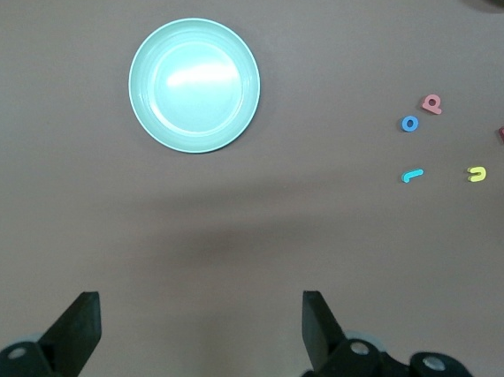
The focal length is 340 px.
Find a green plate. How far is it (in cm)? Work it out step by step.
Position in the image: (195, 86)
Edge pixels: (194, 18), (194, 153)
Span in the image = 153 - 18 = 135 px
True span ~ 19.9 cm
Depth = focal length * true span / span in the image = 340 * 19.9 / 135 = 50.1 cm
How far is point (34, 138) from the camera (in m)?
0.553
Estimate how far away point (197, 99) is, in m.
0.535
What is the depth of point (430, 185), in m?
0.555
